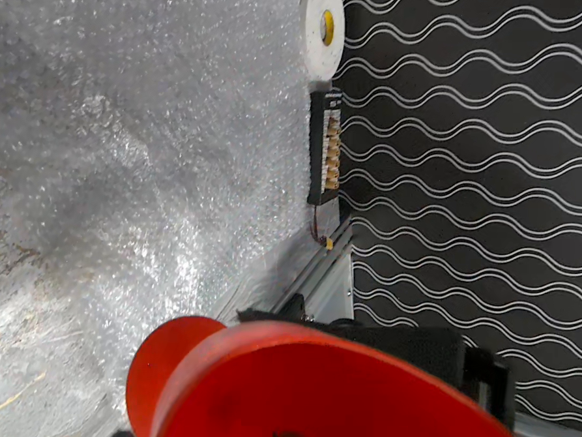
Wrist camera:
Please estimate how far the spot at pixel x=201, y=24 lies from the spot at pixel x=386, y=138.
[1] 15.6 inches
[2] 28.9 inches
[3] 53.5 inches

1

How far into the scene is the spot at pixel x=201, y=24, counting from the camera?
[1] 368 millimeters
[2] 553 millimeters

1

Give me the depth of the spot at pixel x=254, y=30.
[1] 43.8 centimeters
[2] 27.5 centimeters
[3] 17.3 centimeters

1

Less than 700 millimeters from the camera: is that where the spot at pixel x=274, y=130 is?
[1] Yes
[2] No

1

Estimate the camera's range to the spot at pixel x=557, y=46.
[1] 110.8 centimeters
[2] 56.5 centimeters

2

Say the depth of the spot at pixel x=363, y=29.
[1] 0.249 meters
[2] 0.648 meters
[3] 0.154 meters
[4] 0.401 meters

2

